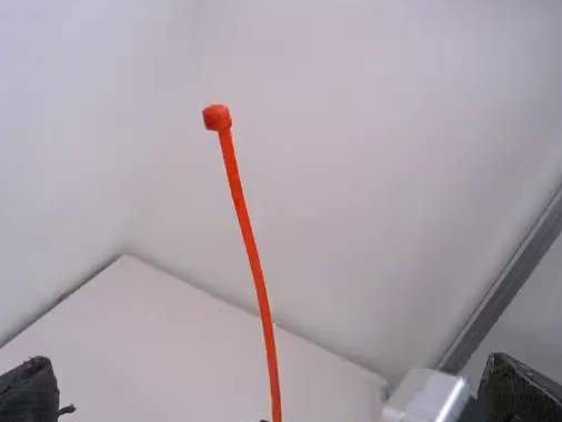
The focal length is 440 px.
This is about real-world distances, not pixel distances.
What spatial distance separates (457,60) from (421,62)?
0.209 feet

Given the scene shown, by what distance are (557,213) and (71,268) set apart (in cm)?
93.2

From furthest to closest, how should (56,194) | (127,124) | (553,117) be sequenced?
(553,117) → (127,124) → (56,194)

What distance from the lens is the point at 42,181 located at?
1.965 feet

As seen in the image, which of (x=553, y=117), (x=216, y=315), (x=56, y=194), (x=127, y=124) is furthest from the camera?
(x=216, y=315)

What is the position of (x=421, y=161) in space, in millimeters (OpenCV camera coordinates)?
(282, -99, 884)

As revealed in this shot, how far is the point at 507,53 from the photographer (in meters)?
0.809

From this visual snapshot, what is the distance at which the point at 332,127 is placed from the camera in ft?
2.932

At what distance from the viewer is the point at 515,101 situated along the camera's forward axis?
0.829 meters

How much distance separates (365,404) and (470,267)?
0.363 m

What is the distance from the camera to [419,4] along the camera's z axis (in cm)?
81.1

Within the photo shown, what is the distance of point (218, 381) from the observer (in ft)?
2.536

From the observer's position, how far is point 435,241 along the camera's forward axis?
3.025ft

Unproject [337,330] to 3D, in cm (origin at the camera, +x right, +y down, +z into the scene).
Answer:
(13.0, 27.8, 100.8)

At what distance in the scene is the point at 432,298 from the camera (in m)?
0.955

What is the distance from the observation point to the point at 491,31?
80.4 centimetres

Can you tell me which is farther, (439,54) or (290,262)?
(290,262)

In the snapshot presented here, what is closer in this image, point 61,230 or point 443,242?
point 61,230

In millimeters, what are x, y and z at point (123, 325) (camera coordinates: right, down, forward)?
(-295, 216, 797)

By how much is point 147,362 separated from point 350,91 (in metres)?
0.636

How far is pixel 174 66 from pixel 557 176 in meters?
0.779

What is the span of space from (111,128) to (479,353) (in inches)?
34.71

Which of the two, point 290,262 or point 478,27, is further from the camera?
point 290,262
